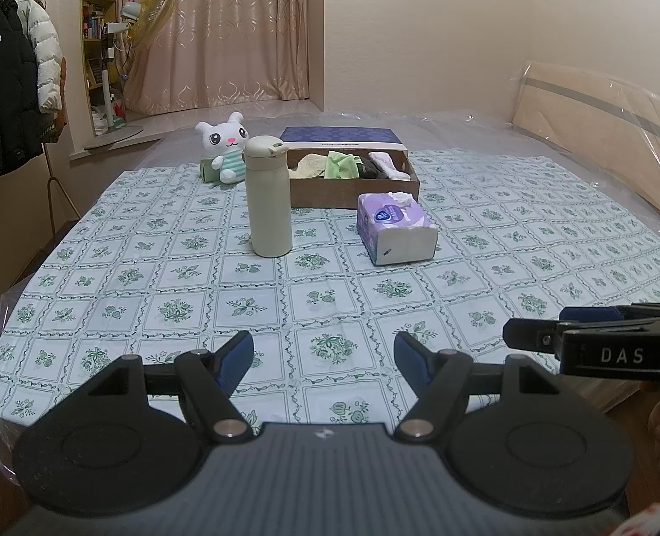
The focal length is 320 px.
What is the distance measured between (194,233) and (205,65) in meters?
1.929

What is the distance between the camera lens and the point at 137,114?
1.866 meters

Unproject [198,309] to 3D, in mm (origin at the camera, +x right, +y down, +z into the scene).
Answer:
(-176, 56, 399)

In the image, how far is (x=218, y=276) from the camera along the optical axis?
457 mm

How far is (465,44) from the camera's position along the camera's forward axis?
1336 millimetres

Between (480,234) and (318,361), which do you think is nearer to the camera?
(318,361)

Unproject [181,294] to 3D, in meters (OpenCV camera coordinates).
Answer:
(-0.213, 0.038, 0.422)

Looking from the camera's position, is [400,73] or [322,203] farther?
[400,73]

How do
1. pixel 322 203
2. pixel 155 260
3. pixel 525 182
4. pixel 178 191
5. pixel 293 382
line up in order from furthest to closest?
1. pixel 525 182
2. pixel 178 191
3. pixel 322 203
4. pixel 155 260
5. pixel 293 382

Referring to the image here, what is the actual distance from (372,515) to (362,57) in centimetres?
170.6

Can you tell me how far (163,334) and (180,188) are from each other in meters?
0.477

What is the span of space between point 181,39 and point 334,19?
1.221m

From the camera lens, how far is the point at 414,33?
1.286 meters

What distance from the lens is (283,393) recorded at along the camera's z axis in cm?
31.0

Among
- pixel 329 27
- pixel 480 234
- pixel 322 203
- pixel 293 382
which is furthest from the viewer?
pixel 329 27

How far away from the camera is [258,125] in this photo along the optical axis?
124.4cm

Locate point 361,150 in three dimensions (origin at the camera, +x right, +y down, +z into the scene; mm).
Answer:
(80, -299, 771)

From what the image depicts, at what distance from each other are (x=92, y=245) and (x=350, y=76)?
1405mm

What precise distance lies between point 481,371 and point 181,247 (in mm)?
529

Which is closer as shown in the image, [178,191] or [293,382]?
[293,382]

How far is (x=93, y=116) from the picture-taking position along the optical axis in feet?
4.672

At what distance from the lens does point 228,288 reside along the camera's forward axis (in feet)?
1.433

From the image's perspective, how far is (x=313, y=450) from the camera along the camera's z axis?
5.5cm
